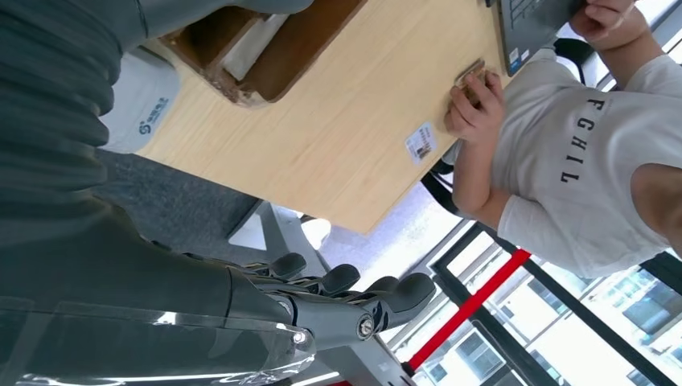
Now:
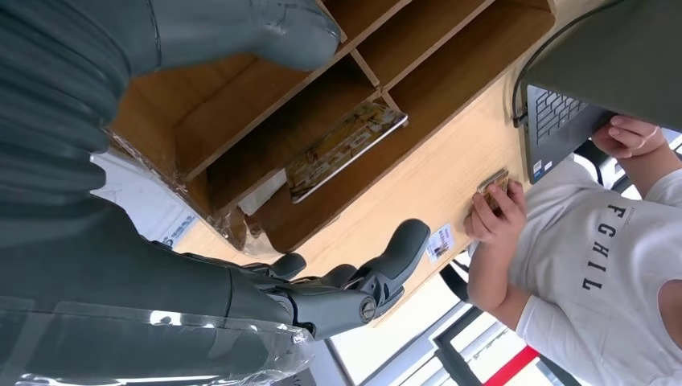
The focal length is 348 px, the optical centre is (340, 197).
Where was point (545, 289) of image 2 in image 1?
[526, 188]
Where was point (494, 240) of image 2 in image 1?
[473, 133]
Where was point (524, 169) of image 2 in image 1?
[501, 59]
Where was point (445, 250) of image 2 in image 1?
[428, 151]
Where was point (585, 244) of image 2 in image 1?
[564, 140]
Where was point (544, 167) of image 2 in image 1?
[521, 57]
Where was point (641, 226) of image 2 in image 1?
[619, 116]
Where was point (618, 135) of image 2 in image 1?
[594, 13]
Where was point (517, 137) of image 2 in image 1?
[491, 21]
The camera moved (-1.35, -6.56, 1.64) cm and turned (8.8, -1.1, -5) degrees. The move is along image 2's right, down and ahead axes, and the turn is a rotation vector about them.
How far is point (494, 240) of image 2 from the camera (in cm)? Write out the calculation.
Same point in image 1: (473, 133)
Lens distortion: small
With the camera's turn undone = (473, 133) rotated by (-8.8, 1.1, 5) degrees = (482, 199)
Parallax in y = 199 - 240 = -41 px
Pixels from centre = 199 - 197 = 2 px
Depth = (focal length * move down - pixels from centre * move ahead) / parallax = (348 * (-6.56) - 2 * 1.64) / (-41) = (-2282.88 - 3.28) / (-41) = -2286.16 / (-41) = 55.8 cm
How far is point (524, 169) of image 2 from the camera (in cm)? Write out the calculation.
Same point in image 1: (501, 59)
Lens distortion: small
With the camera's turn undone = (501, 59) rotated by (-8.8, 1.1, 5) degrees = (511, 131)
Parallax in y = 131 - 169 = -38 px
Pixels from centre = 131 - 197 = -66 px
Depth = (focal length * move down - pixels from centre * move ahead) / parallax = (348 * (-6.56) - (-66) * 1.64) / (-38) = (-2282.88 - (-108.24)) / (-38) = -2174.64 / (-38) = 57.2 cm
